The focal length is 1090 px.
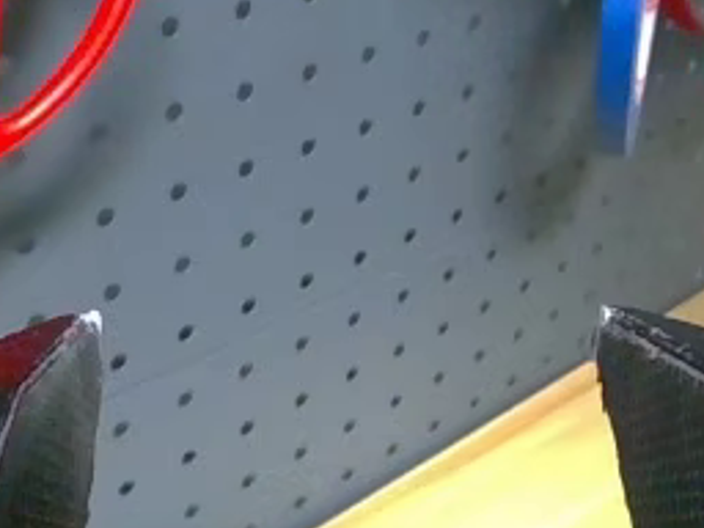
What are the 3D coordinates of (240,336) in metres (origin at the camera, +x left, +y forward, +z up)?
(0.038, 0.364, -0.025)

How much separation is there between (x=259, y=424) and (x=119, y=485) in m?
0.059

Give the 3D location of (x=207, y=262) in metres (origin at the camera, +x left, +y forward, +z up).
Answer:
(0.046, 0.338, 0.000)

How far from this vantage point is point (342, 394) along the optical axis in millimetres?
416

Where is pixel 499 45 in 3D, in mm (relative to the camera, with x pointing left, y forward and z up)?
(-51, 387, 77)

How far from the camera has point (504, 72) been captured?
0.396 m

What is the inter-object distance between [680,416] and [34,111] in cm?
16.5

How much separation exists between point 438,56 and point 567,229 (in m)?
0.135

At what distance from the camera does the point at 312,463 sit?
0.421m

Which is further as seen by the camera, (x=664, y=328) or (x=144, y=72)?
(x=144, y=72)

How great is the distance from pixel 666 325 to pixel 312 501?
1.129 ft

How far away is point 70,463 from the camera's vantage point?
0.094m

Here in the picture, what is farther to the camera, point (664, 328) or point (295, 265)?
point (295, 265)

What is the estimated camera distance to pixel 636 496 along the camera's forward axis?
4.08 inches

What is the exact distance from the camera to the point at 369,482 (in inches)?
17.67

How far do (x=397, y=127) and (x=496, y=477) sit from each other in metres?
0.152

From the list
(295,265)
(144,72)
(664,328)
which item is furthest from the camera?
(295,265)

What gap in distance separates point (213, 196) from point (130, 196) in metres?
0.031

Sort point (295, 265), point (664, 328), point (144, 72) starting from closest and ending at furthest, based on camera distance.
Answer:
point (664, 328) → point (144, 72) → point (295, 265)

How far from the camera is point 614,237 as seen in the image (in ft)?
1.662

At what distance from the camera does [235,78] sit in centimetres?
31.2

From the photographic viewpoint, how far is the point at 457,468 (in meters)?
0.439
